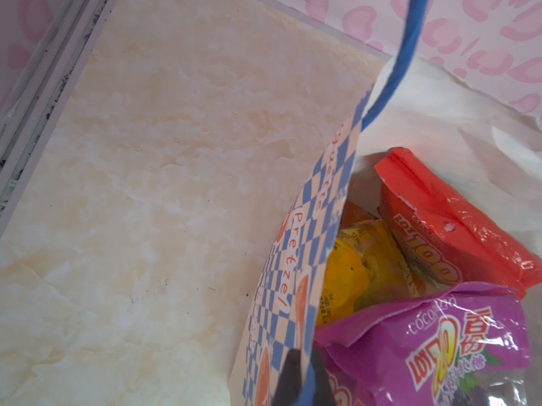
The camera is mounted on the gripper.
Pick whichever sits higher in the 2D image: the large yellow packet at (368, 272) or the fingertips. the large yellow packet at (368, 272)
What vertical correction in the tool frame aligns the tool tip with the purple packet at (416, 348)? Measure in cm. 2.3 centimeters down
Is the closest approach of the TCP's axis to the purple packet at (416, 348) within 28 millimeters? no
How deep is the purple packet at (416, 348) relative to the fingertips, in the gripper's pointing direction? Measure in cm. 2.4 centimeters
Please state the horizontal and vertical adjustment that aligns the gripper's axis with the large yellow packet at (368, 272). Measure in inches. 2.3 inches right; 1.9 inches down
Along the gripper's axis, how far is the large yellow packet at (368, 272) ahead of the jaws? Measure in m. 0.113 meters
